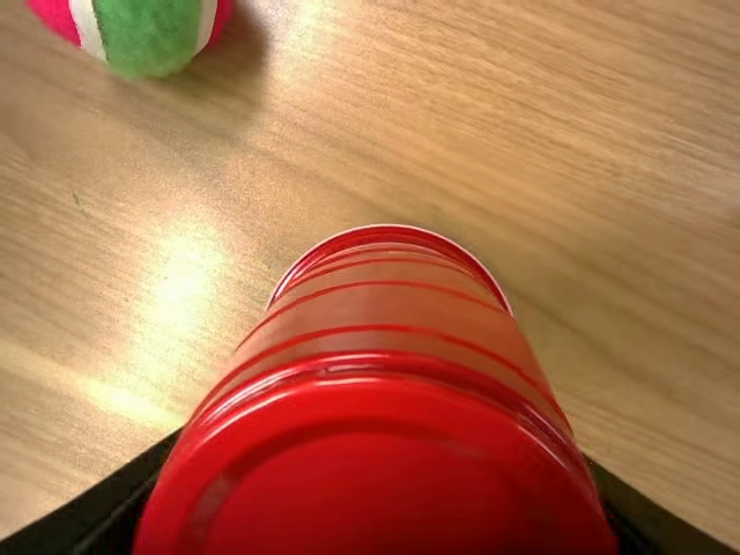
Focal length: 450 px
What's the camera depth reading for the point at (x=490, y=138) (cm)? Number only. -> 18.2
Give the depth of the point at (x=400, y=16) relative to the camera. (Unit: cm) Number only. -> 18.1
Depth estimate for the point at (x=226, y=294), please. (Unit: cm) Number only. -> 19.0
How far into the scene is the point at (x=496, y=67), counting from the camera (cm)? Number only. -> 18.1
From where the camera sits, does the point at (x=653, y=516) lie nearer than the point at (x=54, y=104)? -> yes
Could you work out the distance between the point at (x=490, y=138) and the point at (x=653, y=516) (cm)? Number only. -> 14.9
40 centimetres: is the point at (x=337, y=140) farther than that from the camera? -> no
